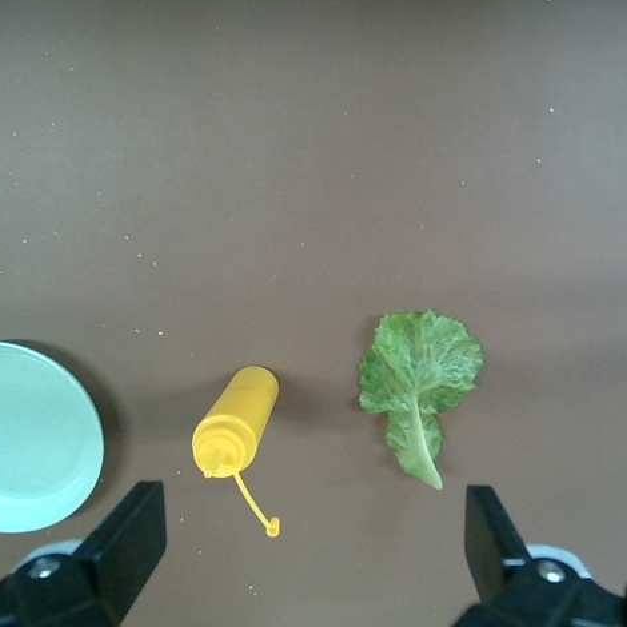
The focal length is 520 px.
Input: Is the yellow squeeze bottle at [227, 436] on the left or right of the gripper as seen in the photo? Return JSON.
Output: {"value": "left"}
Input: Camera-to-yellow squeeze bottle at [227, 436] range (millimeters)? Return JSON.
Output: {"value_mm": 367}
Input: What's the depth to the green lettuce leaf at [420, 366] (millimeters)? Return JSON.
Output: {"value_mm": 494}
Input: The green lettuce leaf at [420, 366], relative to the gripper: left side or right side? Return JSON.
Output: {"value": "right"}
